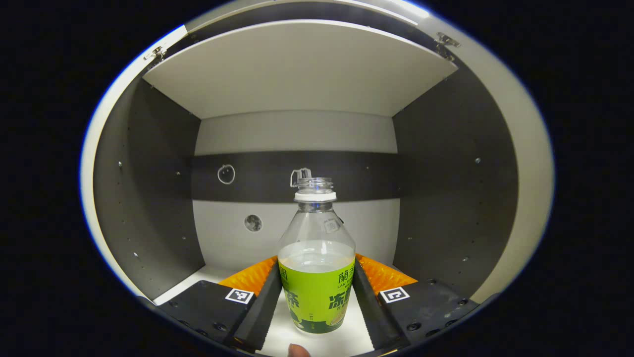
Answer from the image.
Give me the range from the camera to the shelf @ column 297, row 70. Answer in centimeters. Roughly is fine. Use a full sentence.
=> The camera depth at the shelf @ column 297, row 70 is 19cm.
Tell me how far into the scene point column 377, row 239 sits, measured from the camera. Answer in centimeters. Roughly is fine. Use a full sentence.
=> Along the camera's viewing axis, point column 377, row 239 is 33cm out.
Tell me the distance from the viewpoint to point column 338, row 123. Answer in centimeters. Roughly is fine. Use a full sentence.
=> Looking through the camera, point column 338, row 123 is about 34cm away.
